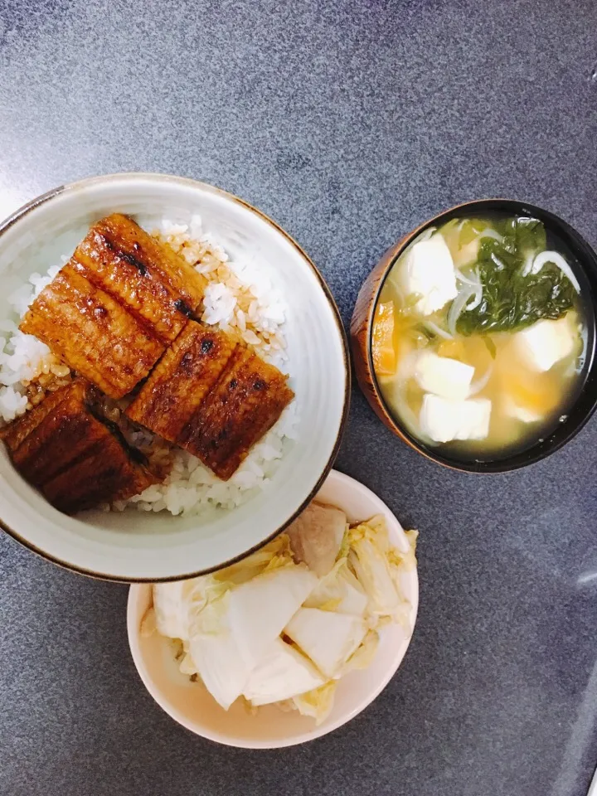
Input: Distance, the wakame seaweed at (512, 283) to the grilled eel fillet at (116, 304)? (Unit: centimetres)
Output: 16.1
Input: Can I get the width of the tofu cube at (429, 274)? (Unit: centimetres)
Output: 2.3
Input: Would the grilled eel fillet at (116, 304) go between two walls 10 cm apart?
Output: Yep
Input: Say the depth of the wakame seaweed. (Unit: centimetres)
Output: 38.9
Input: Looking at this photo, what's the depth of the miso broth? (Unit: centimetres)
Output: 39.3
